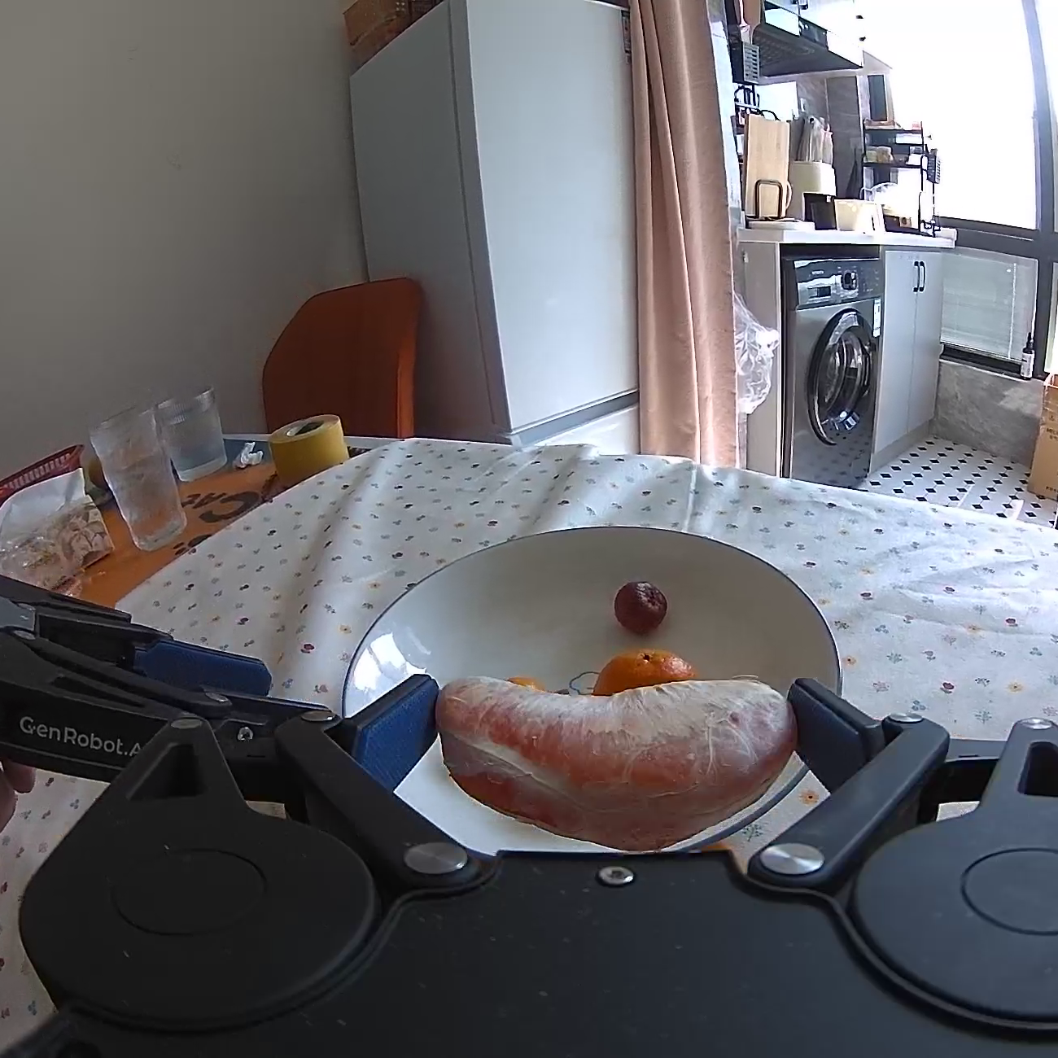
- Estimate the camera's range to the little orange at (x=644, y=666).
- 23.0 cm
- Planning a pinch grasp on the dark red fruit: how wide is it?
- 2.5 cm
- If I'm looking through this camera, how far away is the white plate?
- 31.1 cm
